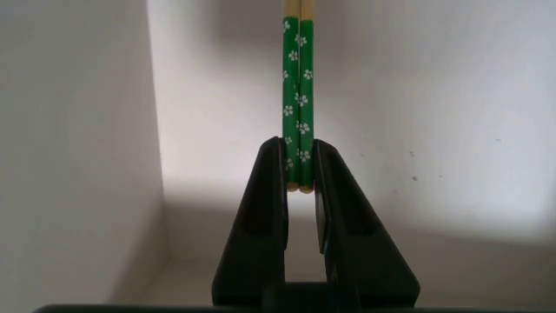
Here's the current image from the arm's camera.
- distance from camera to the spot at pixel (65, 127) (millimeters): 133
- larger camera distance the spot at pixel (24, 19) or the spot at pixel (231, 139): spot at pixel (231, 139)
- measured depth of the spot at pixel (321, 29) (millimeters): 173
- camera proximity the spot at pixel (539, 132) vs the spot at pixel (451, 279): spot at pixel (539, 132)
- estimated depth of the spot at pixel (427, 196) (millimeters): 204
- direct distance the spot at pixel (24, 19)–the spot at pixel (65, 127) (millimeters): 46
